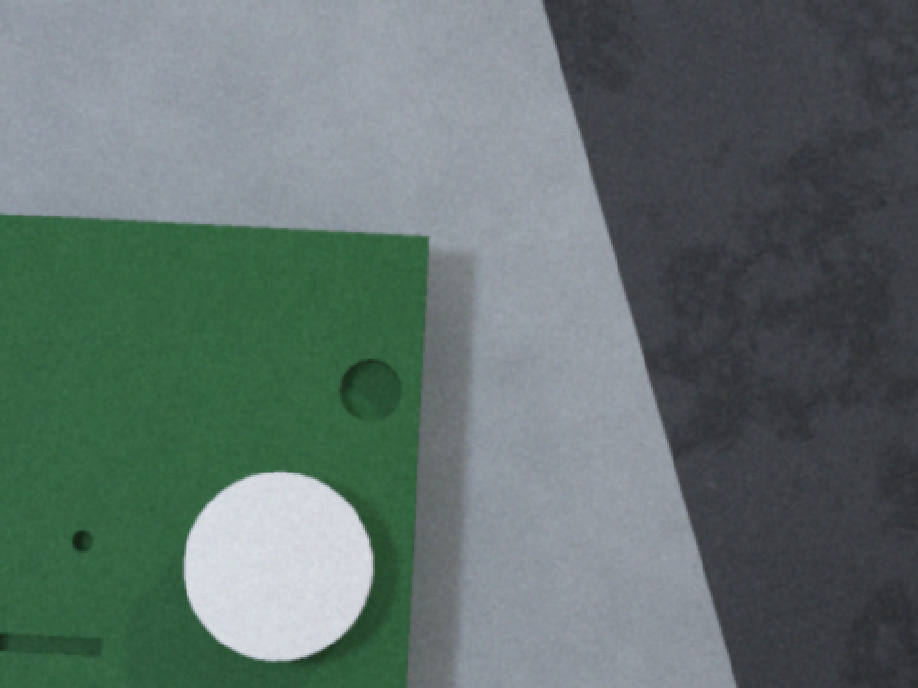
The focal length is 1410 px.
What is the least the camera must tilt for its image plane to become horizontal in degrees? 11 degrees
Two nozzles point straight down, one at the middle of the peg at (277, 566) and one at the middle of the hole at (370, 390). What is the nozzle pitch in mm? 59 millimeters
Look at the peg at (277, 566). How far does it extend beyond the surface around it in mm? 15 millimeters
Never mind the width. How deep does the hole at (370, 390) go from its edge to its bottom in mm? 6 millimeters
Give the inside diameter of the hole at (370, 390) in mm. 19 millimeters
